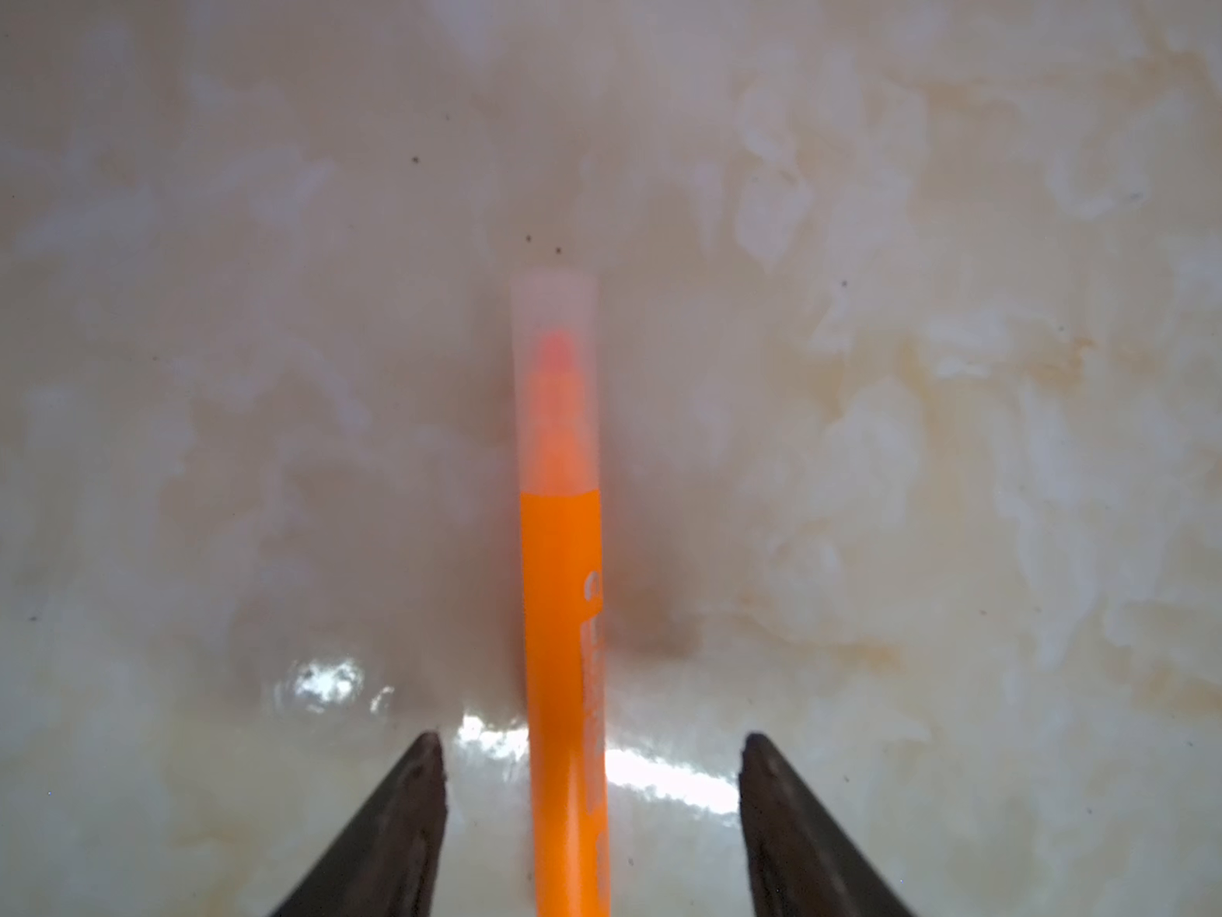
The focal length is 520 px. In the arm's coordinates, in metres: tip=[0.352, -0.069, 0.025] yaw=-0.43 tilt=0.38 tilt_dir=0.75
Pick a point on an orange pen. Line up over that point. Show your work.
Orange pen: at (553, 296)
Going straight down, the gripper lands at: (589, 746)
Error right in the picture ≈ -0.005 m
Error up in the picture ≈ 0.079 m
Picture right, in the arm's axes = (cos(yaw), sin(yaw)) = (cos(-0.43), sin(-0.43)) = (0.909, -0.417)
Picture up, in the arm's axes = (-sin(yaw), cos(yaw)) = (0.417, 0.909)
Move = error right × picture right + error up × picture up = -0.005 × (0.909, -0.417) + 0.079 × (0.417, 0.909) = (0.028, 0.074) m
Goal = tip + move = (0.352, -0.069) + (0.028, 0.074) = (0.380, 0.005) m
Distance to move = √(0.028² + 0.074²) = 0.079 m
Lined up before moving (within 0.02 m)? 0.079 ≥ 0.02, so no
